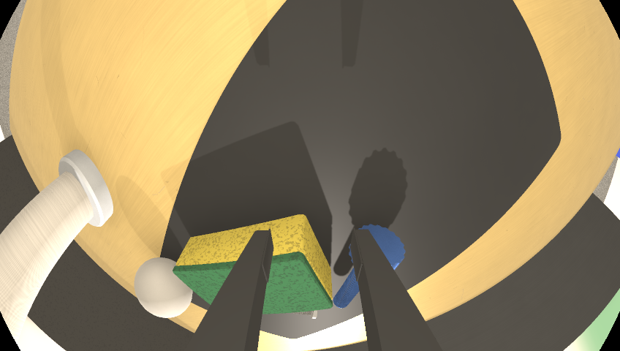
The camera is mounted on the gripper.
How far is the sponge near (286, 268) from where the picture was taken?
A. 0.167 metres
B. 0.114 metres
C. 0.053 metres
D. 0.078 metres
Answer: B
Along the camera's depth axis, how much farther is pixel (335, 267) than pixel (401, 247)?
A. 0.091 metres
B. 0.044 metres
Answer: B
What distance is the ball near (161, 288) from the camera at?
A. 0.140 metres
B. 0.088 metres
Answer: A
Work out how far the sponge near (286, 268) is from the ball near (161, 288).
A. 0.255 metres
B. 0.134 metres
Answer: B
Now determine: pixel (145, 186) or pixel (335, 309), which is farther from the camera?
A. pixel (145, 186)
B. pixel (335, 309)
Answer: B
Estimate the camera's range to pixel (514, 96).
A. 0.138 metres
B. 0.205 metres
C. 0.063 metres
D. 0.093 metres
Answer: D
